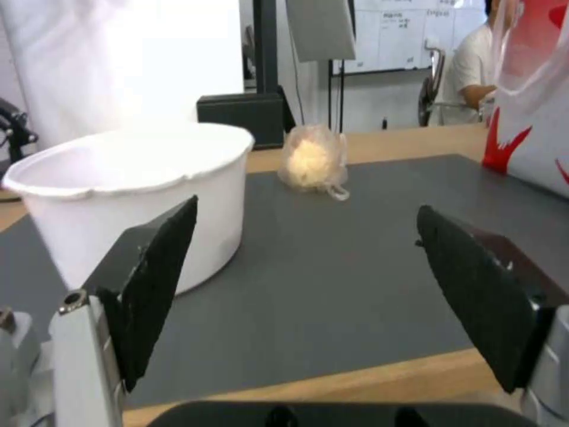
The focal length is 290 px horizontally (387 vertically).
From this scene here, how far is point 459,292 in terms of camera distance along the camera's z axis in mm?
95

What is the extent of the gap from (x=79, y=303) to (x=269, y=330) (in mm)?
177

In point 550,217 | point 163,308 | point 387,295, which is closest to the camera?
point 163,308

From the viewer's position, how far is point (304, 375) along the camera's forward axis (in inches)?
8.03

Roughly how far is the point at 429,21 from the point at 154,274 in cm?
339.6

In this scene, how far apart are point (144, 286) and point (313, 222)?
31.3cm

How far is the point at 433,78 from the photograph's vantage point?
2229mm

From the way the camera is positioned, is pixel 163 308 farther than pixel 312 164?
No

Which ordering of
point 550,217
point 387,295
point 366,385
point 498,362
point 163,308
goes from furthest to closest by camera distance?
1. point 550,217
2. point 387,295
3. point 366,385
4. point 163,308
5. point 498,362

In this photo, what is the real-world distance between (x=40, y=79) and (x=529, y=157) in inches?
40.85

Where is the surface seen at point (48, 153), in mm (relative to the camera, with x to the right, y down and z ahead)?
(-264, -50, 319)

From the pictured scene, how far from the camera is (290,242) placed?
0.35 meters

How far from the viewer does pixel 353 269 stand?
0.30m

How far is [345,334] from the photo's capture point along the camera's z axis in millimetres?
231

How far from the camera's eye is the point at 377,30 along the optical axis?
9.042 ft

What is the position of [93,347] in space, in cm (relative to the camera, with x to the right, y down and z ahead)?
(-4.3, 2.3, 6.5)

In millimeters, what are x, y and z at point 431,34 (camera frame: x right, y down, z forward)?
(1458, -1334, 2843)

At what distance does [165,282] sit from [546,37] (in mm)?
490

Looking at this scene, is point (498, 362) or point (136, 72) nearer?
point (498, 362)

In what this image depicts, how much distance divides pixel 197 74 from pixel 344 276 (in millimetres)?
639

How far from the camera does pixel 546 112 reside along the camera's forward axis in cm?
39.4

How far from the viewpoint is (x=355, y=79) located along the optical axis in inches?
119.80
